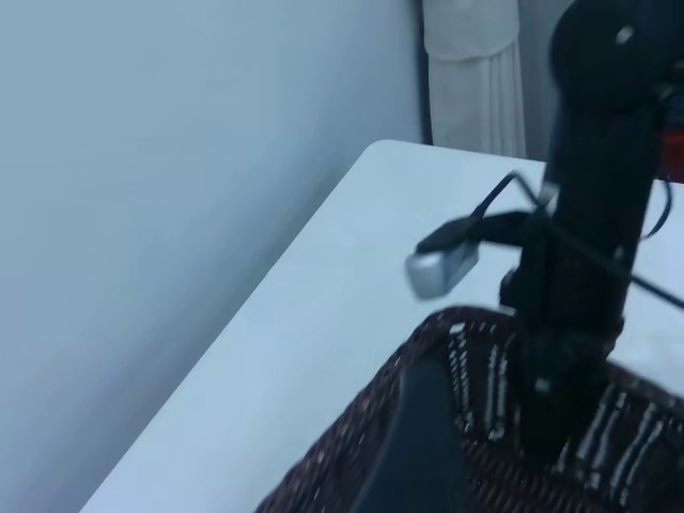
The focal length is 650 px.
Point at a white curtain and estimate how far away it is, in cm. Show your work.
Position in the image: (475, 76)
Opposite edges: (429, 80), (521, 76)
Span in pixels = sqrt((521 - 429)^2 + (80 - 76)^2) = 92 px
Real span ≈ 18.9 cm
Depth = focal length * real span / span in pixels = 650 * 18.9 / 92 = 133.5 cm
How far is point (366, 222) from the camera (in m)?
0.873
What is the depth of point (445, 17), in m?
1.196
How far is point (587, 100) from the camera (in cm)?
33.0
